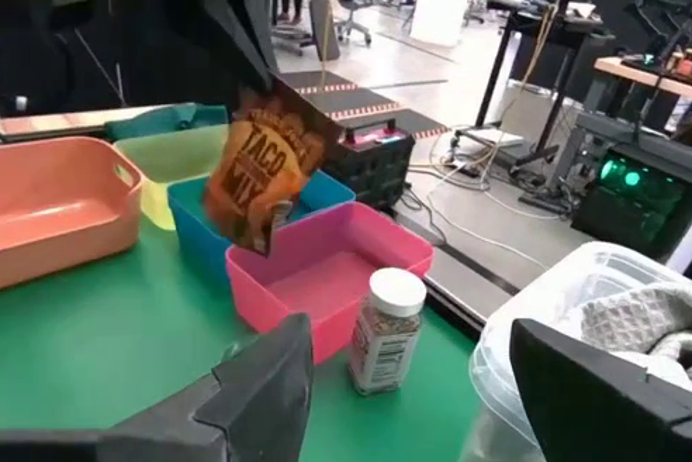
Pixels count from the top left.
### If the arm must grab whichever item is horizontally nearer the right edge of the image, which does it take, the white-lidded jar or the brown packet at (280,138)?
the white-lidded jar

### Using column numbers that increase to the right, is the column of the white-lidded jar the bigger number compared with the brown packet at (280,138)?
yes

